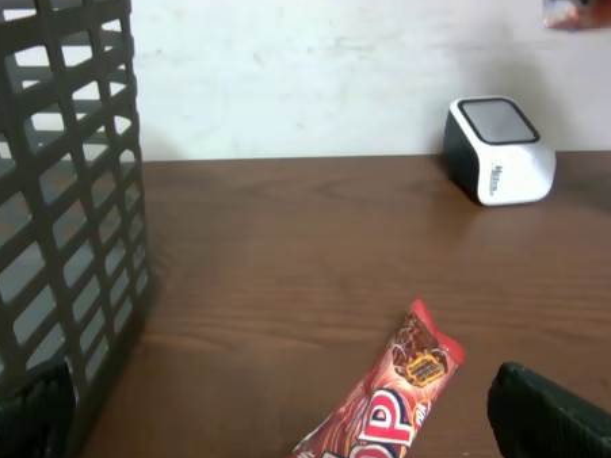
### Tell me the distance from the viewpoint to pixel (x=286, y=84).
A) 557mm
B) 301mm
A)

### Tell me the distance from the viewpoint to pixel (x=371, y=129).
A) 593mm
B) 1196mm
A)

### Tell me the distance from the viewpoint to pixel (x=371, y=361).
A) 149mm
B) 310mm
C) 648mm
B)

